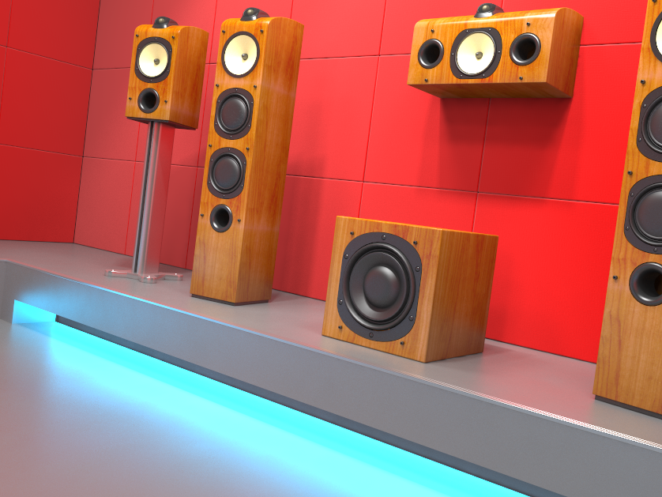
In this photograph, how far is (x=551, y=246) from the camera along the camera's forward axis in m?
2.29

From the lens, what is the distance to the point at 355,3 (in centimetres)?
283

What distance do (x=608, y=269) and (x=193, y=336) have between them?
51.3 inches

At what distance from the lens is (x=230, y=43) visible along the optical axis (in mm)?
2465

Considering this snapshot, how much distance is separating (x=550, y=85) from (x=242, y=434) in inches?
53.7

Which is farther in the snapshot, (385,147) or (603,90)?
(385,147)

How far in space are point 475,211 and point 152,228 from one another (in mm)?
1298

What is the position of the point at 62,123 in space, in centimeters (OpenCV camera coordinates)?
(-150, -69, 388)

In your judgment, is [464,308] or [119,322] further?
[119,322]

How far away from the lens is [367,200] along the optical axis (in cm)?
276

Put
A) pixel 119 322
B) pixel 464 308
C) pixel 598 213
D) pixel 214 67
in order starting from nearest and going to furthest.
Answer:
pixel 464 308, pixel 598 213, pixel 119 322, pixel 214 67

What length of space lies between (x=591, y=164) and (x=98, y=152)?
273cm

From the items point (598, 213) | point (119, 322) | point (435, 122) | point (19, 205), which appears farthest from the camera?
point (19, 205)

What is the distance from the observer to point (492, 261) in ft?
6.92

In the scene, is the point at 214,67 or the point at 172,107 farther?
the point at 214,67

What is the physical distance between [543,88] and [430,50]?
0.42 metres

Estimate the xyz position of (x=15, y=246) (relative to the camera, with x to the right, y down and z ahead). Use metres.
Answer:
(-1.58, -0.01, 3.49)

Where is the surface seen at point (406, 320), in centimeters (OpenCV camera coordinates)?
(21, 20, 191)

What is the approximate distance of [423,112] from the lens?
103 inches

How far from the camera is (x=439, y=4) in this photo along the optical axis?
8.48 ft

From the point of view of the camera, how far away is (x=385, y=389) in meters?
1.73

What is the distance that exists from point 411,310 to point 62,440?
93cm

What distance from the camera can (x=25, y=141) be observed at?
3.74 meters
